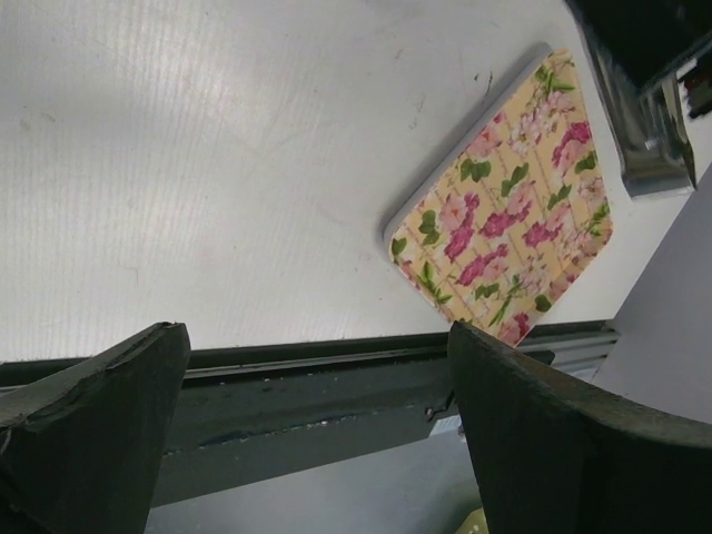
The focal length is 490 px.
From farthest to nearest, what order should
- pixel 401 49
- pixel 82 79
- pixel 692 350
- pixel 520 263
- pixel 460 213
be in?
pixel 692 350 > pixel 520 263 > pixel 460 213 > pixel 401 49 > pixel 82 79

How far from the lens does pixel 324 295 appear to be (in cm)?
38.5

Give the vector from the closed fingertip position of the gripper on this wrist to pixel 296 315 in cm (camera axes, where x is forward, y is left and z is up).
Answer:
(23.0, 3.4, -1.8)

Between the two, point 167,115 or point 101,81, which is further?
point 167,115

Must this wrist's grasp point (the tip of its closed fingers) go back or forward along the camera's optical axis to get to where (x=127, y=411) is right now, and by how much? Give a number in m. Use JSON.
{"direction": "back", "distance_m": 0.046}

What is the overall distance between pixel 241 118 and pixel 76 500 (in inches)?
9.21

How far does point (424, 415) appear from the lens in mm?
581

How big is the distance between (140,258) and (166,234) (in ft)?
0.069

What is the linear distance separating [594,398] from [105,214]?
25.2 cm

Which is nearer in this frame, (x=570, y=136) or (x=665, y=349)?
(x=570, y=136)

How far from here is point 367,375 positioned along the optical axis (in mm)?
479

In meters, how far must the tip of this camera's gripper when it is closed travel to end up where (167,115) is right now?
0.169

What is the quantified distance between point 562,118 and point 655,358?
0.538 m

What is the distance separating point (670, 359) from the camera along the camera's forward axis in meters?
0.783

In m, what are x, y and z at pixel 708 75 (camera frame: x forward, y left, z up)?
(0.179, -0.124, 0.067)

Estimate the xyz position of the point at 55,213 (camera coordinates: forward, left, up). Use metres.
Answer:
(0.242, 0.158, 0.028)

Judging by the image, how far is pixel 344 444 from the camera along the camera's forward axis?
1.685 ft

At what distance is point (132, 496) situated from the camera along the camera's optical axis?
0.348ft

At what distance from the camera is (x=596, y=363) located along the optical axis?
84.0 centimetres

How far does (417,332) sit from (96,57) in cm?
36.3

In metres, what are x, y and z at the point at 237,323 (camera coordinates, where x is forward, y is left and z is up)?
(0.347, 0.087, -0.041)

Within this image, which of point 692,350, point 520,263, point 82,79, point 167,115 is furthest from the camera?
point 692,350

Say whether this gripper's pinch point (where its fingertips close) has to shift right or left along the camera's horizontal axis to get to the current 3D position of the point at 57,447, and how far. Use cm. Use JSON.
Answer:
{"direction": "left", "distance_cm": 3.6}

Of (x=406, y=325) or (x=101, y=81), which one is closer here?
(x=101, y=81)

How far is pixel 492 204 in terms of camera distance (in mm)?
444

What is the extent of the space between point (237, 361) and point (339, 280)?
0.103 m

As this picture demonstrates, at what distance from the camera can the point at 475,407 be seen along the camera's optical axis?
12.5 centimetres
